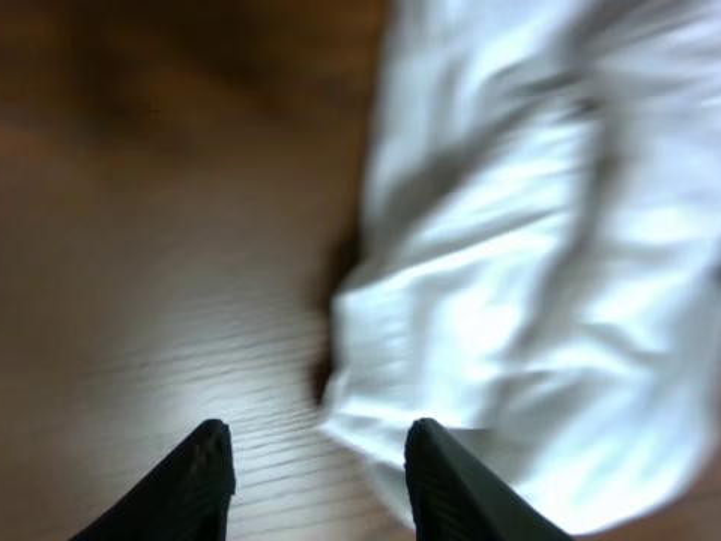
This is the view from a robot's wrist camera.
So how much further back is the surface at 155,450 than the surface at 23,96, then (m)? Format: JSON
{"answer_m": 0.043}
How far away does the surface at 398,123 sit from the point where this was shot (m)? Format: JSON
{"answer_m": 0.182}
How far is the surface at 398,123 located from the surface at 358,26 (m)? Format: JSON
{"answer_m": 0.036}
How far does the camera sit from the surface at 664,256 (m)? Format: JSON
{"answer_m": 0.193}
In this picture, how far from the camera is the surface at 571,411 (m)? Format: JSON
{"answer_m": 0.189}
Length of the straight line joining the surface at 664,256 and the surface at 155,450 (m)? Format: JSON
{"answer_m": 0.209}
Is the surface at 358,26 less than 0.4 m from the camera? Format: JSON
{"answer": true}
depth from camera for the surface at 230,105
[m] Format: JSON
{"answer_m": 0.161}
